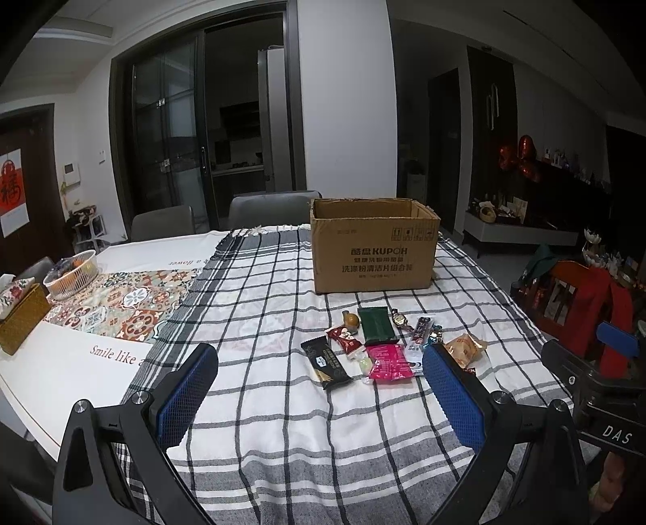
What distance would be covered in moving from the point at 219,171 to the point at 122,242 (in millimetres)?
2102

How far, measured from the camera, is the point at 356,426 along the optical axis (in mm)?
240

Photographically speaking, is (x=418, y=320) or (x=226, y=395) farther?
(x=418, y=320)

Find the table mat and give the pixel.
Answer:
(56, 363)

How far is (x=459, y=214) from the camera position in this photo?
2.541m

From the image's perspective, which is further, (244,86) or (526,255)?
(244,86)

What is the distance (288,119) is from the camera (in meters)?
1.367

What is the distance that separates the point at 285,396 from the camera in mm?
283

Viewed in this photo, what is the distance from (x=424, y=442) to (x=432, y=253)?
329mm

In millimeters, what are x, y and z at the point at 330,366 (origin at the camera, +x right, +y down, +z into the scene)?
(14, 122, 315)

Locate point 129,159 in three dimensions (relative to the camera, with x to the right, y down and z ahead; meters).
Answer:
(-1.566, -0.948, 1.432)

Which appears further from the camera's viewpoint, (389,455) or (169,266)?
(169,266)

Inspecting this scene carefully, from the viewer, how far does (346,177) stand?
4.908 feet

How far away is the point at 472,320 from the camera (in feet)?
1.231

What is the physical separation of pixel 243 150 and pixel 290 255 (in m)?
3.492

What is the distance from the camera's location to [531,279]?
0.495 metres

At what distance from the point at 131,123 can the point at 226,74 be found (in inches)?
86.08

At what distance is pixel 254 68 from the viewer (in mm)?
2572
